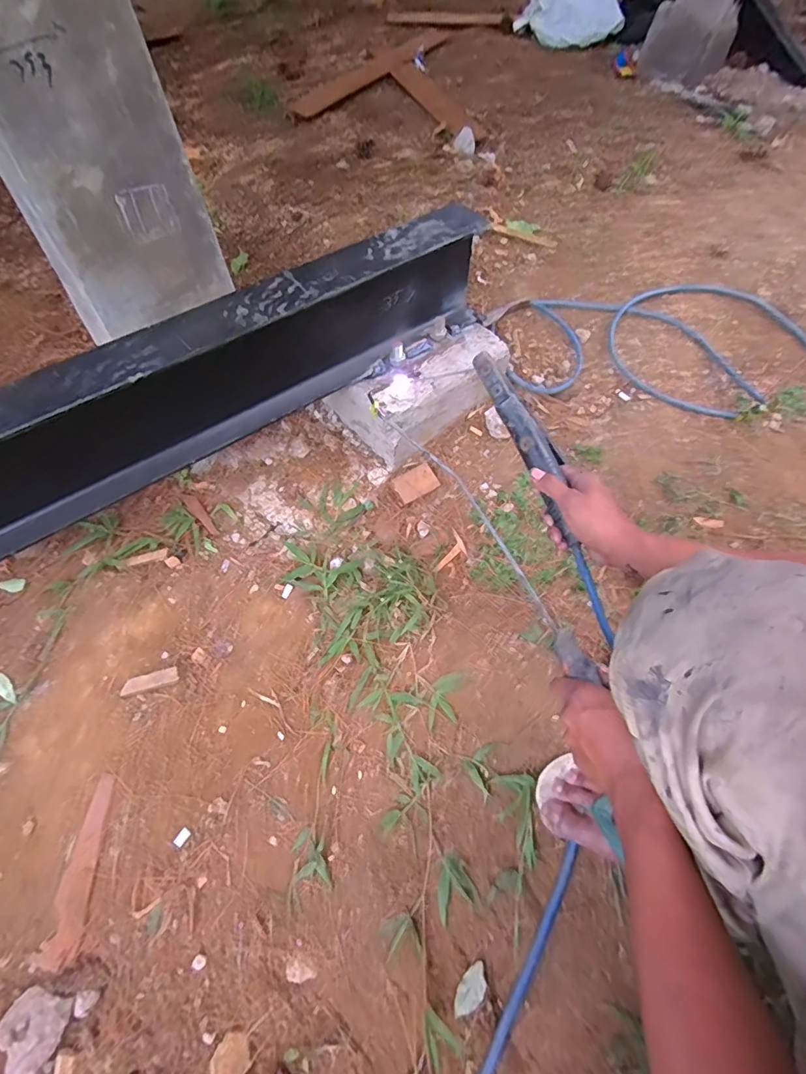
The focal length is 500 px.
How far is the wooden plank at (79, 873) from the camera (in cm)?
58.7
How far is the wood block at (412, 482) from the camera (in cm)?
78.0
